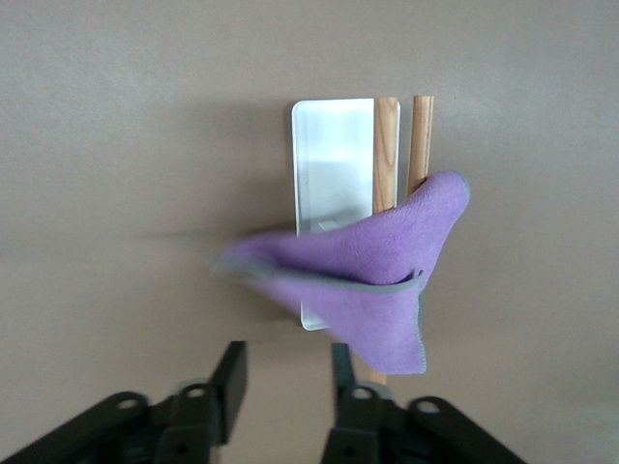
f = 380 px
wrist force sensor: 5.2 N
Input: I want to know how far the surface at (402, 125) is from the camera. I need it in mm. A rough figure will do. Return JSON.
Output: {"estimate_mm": 378}
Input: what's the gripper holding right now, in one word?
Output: nothing
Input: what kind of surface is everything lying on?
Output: a plain beige surface
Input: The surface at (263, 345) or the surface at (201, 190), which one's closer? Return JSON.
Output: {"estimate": "surface at (201, 190)"}
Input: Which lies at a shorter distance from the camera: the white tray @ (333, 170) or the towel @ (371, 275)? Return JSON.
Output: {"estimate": "towel"}
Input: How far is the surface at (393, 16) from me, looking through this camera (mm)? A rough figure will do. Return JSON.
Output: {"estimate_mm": 343}
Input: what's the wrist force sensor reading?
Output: the wrist force sensor reads 5.2 N.
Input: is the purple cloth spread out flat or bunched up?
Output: bunched up and folded over
